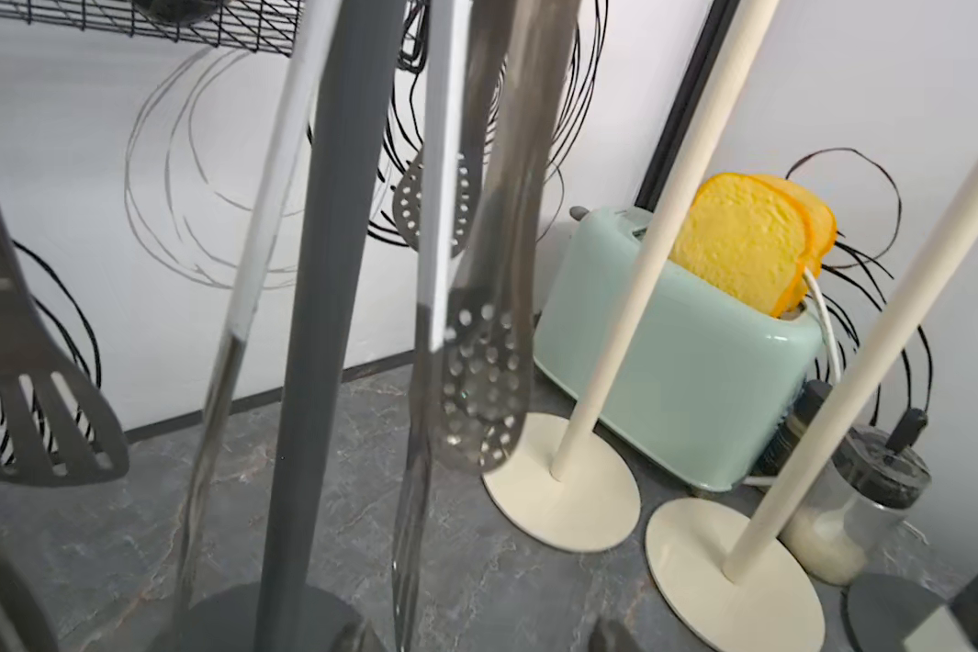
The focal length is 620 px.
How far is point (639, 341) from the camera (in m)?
0.53
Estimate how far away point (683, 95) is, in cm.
72.2
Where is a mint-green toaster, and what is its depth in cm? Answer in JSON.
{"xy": [713, 372], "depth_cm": 49.4}
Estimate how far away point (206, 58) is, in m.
0.39
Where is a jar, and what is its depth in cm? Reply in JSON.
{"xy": [860, 499], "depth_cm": 46.8}
